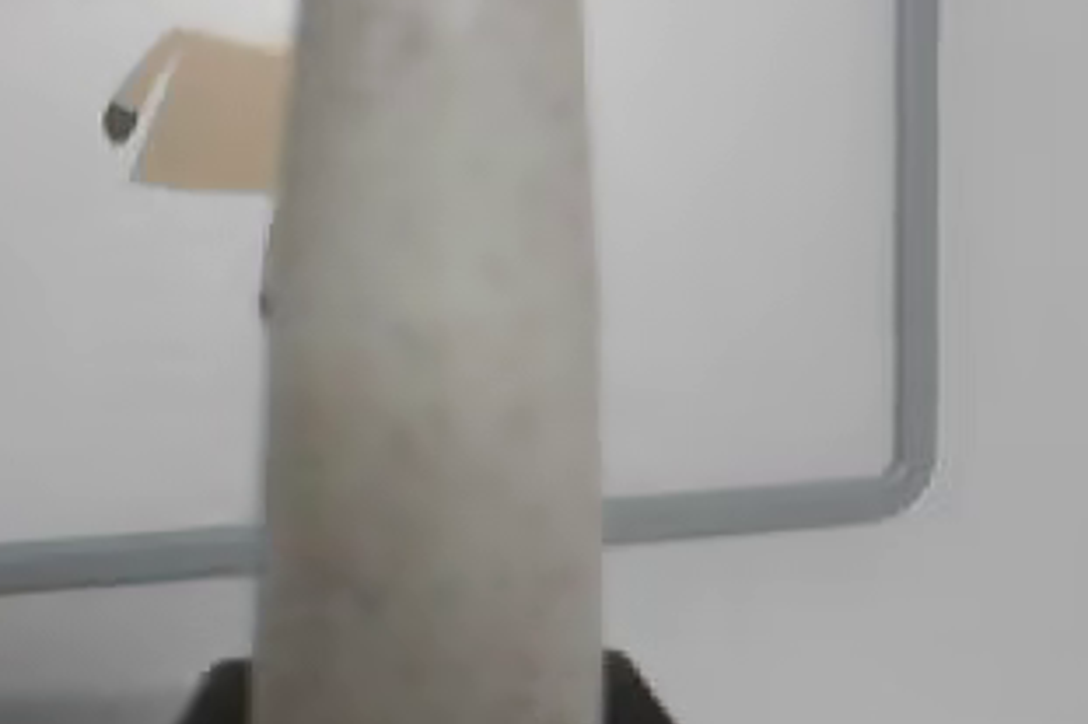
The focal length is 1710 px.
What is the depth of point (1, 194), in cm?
27.0
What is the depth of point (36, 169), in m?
0.271
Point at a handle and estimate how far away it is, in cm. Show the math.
Location: (428, 362)
Edge pixels: (271, 368), (599, 368)
Apparent size = 599 - 271 = 328 px
Real size ≈ 1.8 cm
Distance from the camera = focal length * real size / apparent size = 1710 * 1.8 / 328 = 9.4 cm
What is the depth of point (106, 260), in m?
0.275
